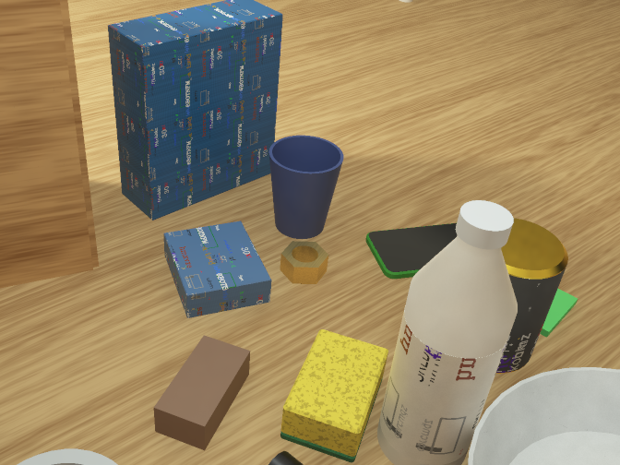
Seen from the camera, of the spot at (2, 334) and the bottle at (449, 343) the further one is the spot at (2, 334).
The camera sees the block at (202, 392) at a depth of 20.0 inches.
The photo places the nut at (305, 256) at a depth of 26.5 inches.
In the depth comparison of the spot at (535, 454) and the box at (216, 268), the closer one is the spot at (535, 454).
